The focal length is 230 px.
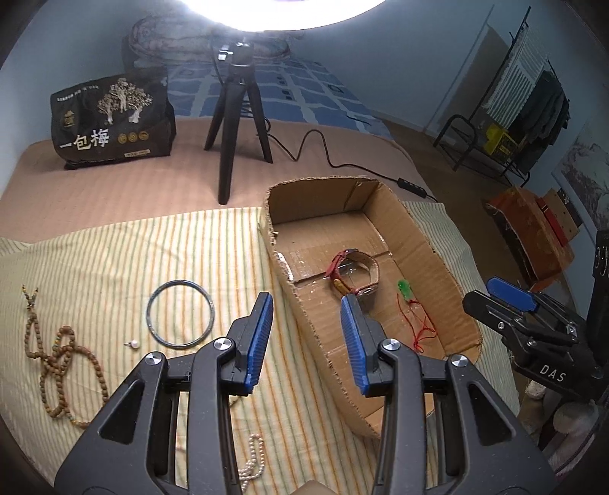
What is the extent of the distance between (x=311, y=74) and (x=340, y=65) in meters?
0.576

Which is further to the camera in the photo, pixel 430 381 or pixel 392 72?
pixel 392 72

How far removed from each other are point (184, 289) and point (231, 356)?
0.163 m

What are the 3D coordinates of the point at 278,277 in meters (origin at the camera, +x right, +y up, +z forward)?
(-0.028, -0.038, 0.236)

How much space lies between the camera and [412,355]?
69mm

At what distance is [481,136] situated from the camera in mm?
1341

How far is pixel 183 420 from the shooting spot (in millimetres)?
135

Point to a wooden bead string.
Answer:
[61,365]

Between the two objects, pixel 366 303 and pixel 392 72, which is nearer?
pixel 366 303

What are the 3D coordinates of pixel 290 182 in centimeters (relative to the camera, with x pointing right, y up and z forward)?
(-1.5, 5.9, 23.9)

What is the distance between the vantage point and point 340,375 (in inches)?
7.55

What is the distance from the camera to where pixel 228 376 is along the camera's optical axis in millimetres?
65

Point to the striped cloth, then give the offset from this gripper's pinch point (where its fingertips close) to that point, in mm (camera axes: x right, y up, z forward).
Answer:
[113, 259], offset (-212, 13, 65)

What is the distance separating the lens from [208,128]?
0.381m

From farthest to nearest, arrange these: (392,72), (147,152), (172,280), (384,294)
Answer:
(392,72), (147,152), (384,294), (172,280)

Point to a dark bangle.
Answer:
[179,313]

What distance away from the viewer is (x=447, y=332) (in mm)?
231

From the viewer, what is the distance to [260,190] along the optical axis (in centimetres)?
32.1

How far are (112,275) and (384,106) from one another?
6.258 feet

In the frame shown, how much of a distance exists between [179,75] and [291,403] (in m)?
0.901
